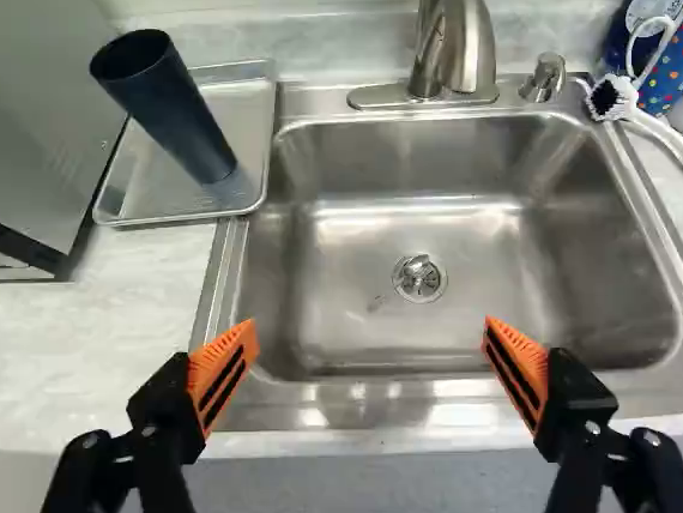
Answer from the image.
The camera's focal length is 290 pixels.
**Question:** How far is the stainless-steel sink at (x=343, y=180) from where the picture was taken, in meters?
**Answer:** Maybe 0.597 m.

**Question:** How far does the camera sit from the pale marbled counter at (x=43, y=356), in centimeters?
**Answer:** Roughly 36.4 cm from the viewpoint.

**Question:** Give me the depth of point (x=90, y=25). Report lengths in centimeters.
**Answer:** Roughly 41.7 cm.

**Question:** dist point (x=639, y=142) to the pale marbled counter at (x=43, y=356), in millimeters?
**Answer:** About 880 mm.

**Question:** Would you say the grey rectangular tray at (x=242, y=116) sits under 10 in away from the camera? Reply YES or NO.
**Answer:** NO

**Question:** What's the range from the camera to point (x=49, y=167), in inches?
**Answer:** That's 14.3 in.

